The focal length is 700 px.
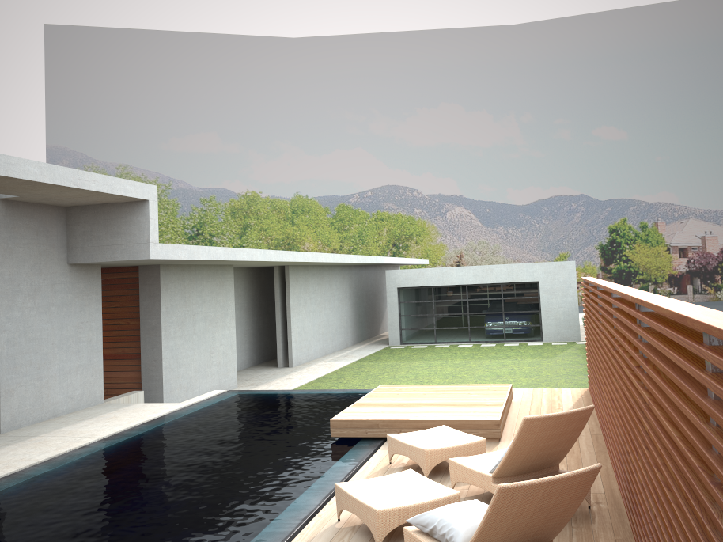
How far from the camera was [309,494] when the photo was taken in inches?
254

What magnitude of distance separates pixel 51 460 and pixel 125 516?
8.56 ft

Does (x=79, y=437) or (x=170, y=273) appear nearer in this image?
(x=79, y=437)

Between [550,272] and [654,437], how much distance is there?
2161 cm

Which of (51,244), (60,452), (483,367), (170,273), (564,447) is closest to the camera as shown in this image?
(564,447)

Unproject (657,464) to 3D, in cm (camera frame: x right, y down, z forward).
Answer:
(145, 94, 346)

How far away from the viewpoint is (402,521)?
16.8 feet

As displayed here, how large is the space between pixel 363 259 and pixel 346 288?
11.1 ft

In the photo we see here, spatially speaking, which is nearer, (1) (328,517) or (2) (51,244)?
(1) (328,517)

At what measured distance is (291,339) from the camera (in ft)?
67.8

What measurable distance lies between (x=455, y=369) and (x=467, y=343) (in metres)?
6.87

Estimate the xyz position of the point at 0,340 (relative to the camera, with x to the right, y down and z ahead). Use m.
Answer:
(-5.03, 0.96, 9.90)

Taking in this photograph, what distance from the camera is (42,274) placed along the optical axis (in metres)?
10.7

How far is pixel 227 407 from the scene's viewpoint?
11.1 m

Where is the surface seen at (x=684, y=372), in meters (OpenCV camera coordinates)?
(1.30, 0.41, 2.83)

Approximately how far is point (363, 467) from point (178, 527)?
2.08 m

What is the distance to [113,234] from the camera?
36.2ft

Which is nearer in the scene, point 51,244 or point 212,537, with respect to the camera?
point 212,537

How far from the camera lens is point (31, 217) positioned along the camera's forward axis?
1051 cm

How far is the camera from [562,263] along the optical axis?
80.1ft

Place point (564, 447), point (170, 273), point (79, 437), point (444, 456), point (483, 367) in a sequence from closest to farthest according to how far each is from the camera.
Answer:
point (564, 447)
point (444, 456)
point (79, 437)
point (170, 273)
point (483, 367)

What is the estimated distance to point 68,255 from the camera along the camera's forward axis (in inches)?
443

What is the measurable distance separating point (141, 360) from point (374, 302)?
55.9ft
